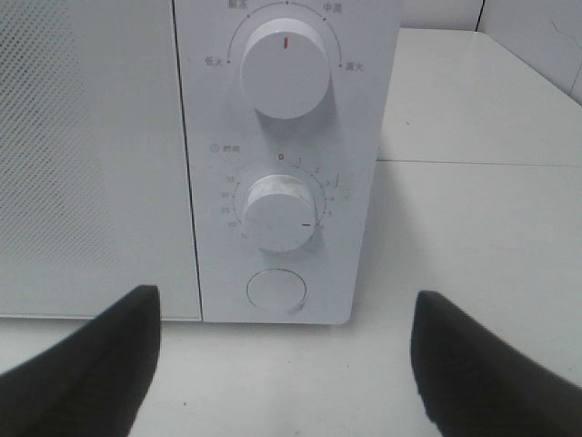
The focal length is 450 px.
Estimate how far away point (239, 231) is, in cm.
24.7
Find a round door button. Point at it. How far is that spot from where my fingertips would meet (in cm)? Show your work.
Where the fingertips would meet: pixel (292, 320), depth ≈ 12.0 cm
Round door button: pixel (277, 290), depth ≈ 27.0 cm
Ahead = object depth - fingertip depth = 27.0 - 12.0 = 15.0 cm
Right of the fingertips ≈ -0.8 cm
Down from the fingertips ≈ 2.1 cm
Straight-line distance = sqrt(ahead^2 + right^2 + down^2) = sqrt(15.0^2 + (-0.8)^2 + 2.1^2) = 15.2 cm
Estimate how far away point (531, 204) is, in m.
0.44
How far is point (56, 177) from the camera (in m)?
0.23
